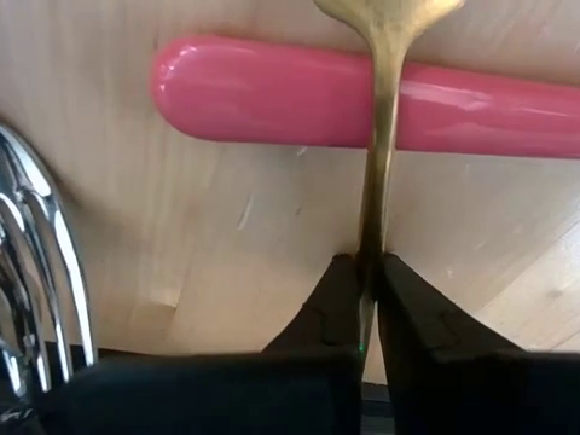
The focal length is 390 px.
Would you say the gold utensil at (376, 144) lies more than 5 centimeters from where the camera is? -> yes
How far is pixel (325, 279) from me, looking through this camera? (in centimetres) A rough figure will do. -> about 9 centimeters
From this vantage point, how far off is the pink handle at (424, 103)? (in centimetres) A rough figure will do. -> about 7 centimeters
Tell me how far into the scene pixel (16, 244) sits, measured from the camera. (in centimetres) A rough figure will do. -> about 10 centimeters
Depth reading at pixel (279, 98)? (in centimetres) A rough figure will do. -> about 7 centimeters
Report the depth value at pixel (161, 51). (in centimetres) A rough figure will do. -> about 7 centimeters
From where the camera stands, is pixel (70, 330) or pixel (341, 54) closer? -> pixel (341, 54)
